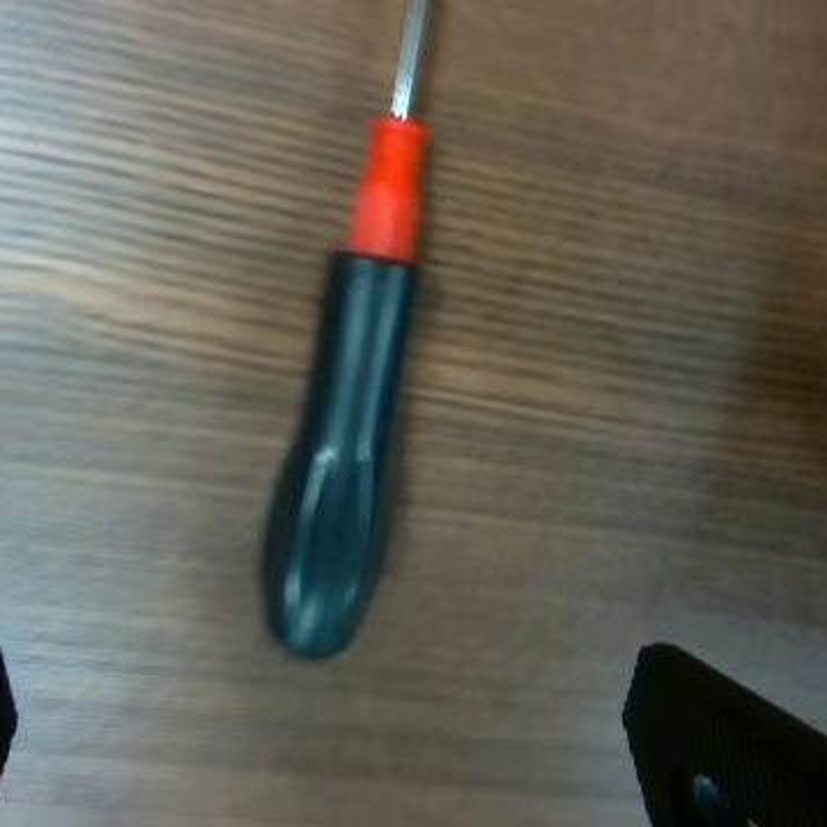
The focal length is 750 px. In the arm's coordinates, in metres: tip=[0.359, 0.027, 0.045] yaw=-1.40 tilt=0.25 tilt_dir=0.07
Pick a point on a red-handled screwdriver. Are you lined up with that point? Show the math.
Red-handled screwdriver: at (336, 481)
Going straight down, the gripper lands at: (313, 548)
Error right in the image: about 0.003 m
Error up in the image: about 0.014 m
Image right, in the arm's axes = (cos(yaw), sin(yaw)) = (cos(-1.40), sin(-1.40)) = (0.170, -0.985)
Image up, in the arm's axes = (-sin(yaw), cos(yaw)) = (0.985, 0.170)
Move = error right * image right + error up * image up = 0.003 * (0.170, -0.985) + 0.014 * (0.985, 0.170) = (0.014, -0.001) m
New position = tip + move = (0.359, 0.027) + (0.014, -0.001) = (0.373, 0.026) m
Distance to move = sqrt(0.014^2 + (-0.001)^2) = 0.014 m
Lined up (within 0.02 m)? 0.014 < 0.02, so yes
